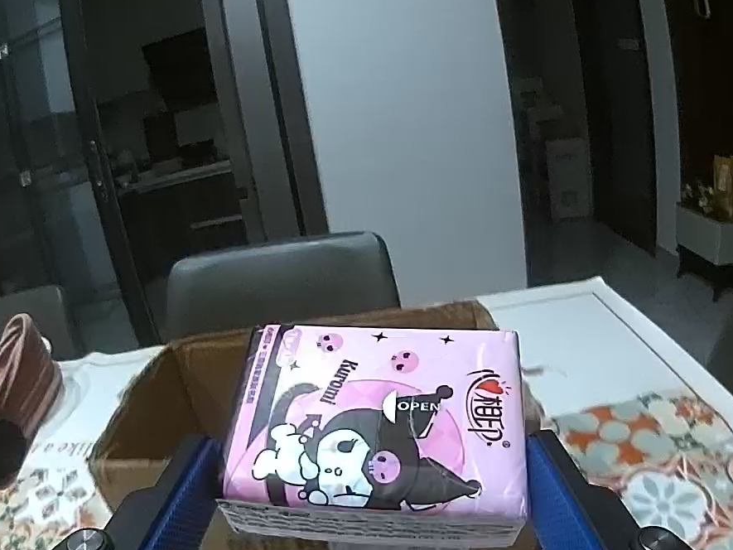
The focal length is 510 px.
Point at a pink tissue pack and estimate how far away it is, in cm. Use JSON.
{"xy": [378, 426], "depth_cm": 10.7}
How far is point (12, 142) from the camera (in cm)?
147.9
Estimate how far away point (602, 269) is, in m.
2.562
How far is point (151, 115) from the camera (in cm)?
343.3
